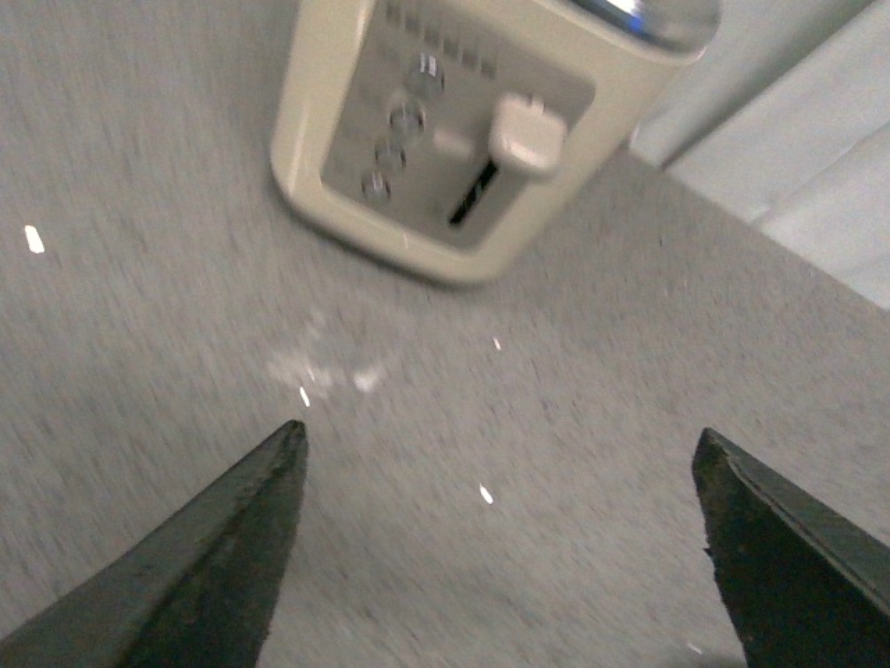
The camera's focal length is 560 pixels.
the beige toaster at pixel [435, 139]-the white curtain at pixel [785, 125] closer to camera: beige toaster
